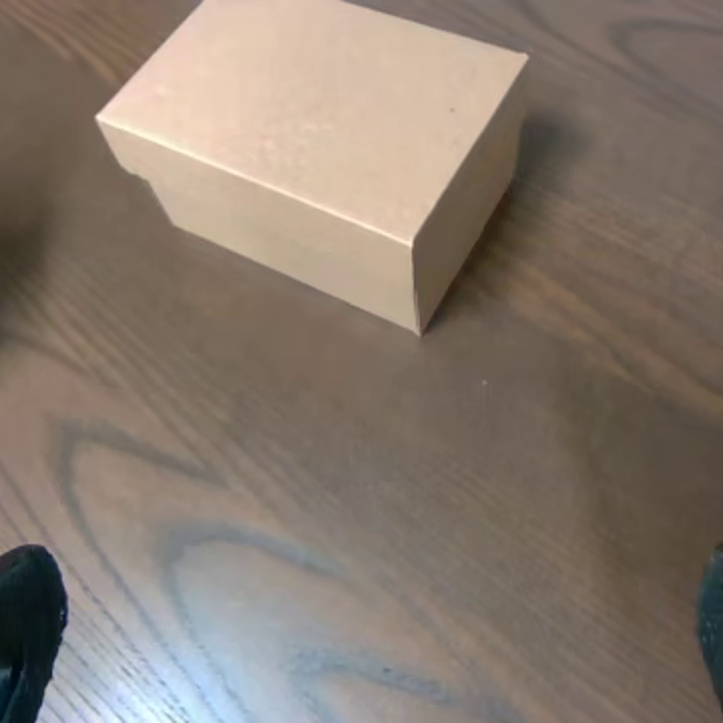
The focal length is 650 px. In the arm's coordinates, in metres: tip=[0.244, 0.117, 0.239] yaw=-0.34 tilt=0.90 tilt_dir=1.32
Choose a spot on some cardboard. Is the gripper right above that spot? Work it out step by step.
Cardboard: pixel (312, 121)
Where the gripper would land: (433, 658)
Gap right in the picture ≈ -0.051 m
Gap up in the picture ≈ 0.246 m
Picture right, in the arm's axes = (cos(yaw), sin(yaw)) = (cos(-0.34), sin(-0.34)) = (0.943, -0.333)
Picture up, in the arm's axes = (-sin(yaw), cos(yaw)) = (0.333, 0.943)
Move = gap right × picture right + gap up × picture up = -0.051 × (0.943, -0.333) + 0.246 × (0.333, 0.943) = (0.034, 0.249) m
Target = tip + move = (0.244, 0.117) + (0.034, 0.249) = (0.278, 0.366) m
Distance to move = √(0.034² + 0.249²) = 0.251 m
Lined up (within 0.02 m)? 0.251 ≥ 0.02, so no
